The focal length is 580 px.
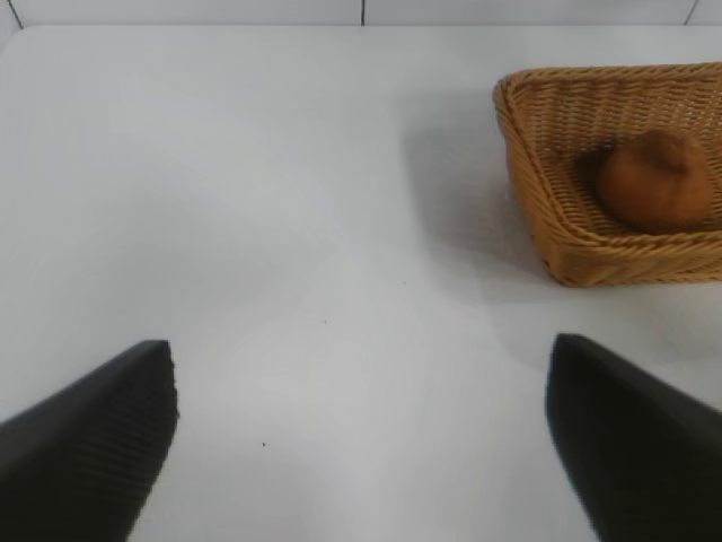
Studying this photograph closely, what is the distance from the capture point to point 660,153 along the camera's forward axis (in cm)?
44.3

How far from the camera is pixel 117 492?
3.87 inches

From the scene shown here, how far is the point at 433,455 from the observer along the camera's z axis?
1.202 ft

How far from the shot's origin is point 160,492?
347 mm

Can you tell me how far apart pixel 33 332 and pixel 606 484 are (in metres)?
0.416

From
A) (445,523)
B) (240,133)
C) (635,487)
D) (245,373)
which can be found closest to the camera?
(635,487)

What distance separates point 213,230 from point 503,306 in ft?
0.783

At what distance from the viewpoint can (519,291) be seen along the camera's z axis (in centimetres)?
44.8

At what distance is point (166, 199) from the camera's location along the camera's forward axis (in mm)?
497

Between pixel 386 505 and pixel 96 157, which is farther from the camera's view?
pixel 96 157

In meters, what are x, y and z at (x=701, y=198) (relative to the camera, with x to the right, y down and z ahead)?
(0.252, -0.043, 0.444)

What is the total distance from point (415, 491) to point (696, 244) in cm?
24.0

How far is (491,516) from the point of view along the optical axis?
1.132 ft

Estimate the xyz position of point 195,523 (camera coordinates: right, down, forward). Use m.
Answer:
(-0.099, 0.154, 0.337)

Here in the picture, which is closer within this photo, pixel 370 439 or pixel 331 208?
pixel 370 439

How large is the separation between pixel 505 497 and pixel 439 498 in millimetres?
40

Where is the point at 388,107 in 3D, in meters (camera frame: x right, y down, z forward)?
(0.021, -0.149, 0.587)

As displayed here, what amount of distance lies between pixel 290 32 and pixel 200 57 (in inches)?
4.22

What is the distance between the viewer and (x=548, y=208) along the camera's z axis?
0.391 meters

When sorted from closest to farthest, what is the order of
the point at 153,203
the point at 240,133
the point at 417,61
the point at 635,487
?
the point at 635,487
the point at 153,203
the point at 240,133
the point at 417,61

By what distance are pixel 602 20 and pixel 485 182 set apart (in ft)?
1.071

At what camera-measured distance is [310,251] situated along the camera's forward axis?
46.7 centimetres

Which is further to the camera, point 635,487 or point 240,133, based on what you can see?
point 240,133
